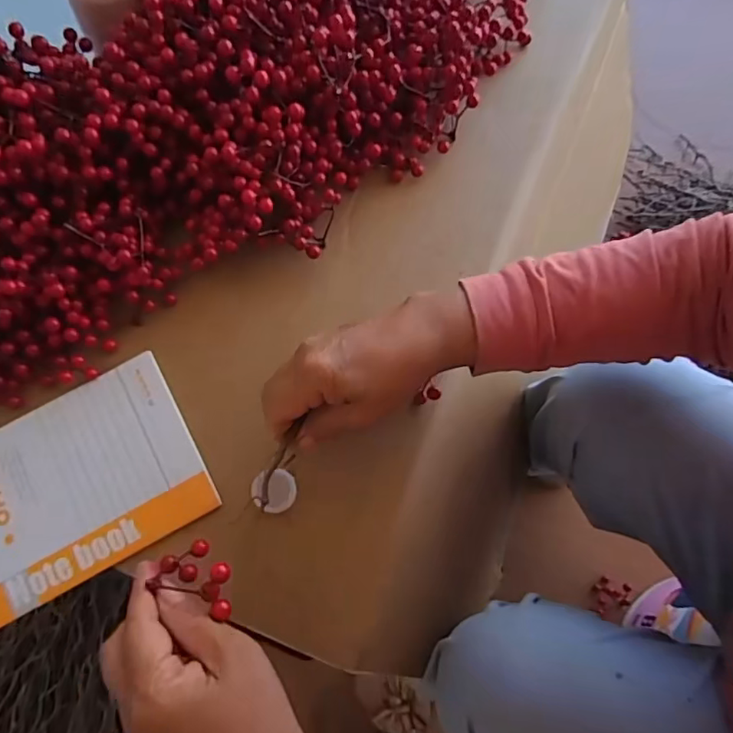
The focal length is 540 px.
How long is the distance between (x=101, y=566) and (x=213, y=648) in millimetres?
168

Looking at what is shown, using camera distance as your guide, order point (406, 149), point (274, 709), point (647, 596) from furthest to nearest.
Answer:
1. point (647, 596)
2. point (406, 149)
3. point (274, 709)

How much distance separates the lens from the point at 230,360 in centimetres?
44.5

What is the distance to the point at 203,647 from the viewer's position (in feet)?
0.874

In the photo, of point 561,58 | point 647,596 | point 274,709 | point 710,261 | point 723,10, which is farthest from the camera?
point 723,10

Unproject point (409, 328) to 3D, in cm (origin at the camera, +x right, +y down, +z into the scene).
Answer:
(2.5, -2.2, 33.4)

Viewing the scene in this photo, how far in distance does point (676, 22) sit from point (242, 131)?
3.868ft

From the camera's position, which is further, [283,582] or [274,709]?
[283,582]

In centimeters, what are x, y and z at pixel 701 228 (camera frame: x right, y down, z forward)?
(19.4, -7.9, 32.6)

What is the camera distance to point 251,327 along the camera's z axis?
45.7 centimetres

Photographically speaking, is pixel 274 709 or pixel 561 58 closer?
pixel 274 709

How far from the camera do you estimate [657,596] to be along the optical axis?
27.29 inches

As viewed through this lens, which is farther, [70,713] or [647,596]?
[647,596]

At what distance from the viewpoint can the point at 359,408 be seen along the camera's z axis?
0.327 m

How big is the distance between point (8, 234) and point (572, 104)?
52.7 centimetres

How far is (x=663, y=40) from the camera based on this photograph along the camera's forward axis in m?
1.190

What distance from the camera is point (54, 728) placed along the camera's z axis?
1.990 feet

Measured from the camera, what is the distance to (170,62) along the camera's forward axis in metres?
0.413

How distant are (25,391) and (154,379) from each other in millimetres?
102

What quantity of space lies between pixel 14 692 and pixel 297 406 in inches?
23.42

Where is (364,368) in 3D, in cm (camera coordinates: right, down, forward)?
(-0.2, 0.2, 32.4)

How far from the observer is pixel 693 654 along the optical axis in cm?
41.4

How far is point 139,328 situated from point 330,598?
0.265 metres
